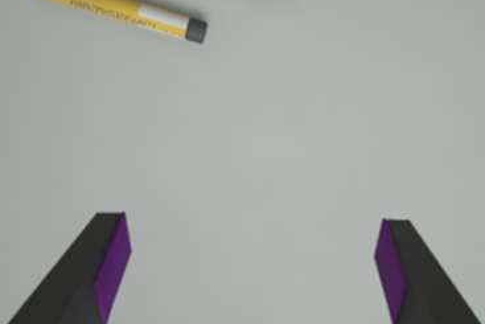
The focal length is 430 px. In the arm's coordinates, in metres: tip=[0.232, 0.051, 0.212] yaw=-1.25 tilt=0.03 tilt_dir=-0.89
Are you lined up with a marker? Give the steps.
Marker: pixel (111, 5)
Where the gripper would land: (253, 76)
Error right in the picture ~ -0.066 m
Error up in the picture ~ 0.039 m
Picture right, in the arm's axes = (cos(yaw), sin(yaw)) = (cos(-1.25), sin(-1.25)) = (0.315, -0.949)
Picture up, in the arm's axes = (-sin(yaw), cos(yaw)) = (0.949, 0.315)
Move = error right * picture right + error up * picture up = -0.066 * (0.315, -0.949) + 0.039 * (0.949, 0.315) = (0.016, 0.075) m
Goal = tip + move = (0.232, 0.051) + (0.016, 0.075) = (0.248, 0.126) m
Length of the move = sqrt(0.016**2 + 0.075**2) = 0.077 m
Lined up (within 0.02 m)? 0.077 >= 0.02, so no
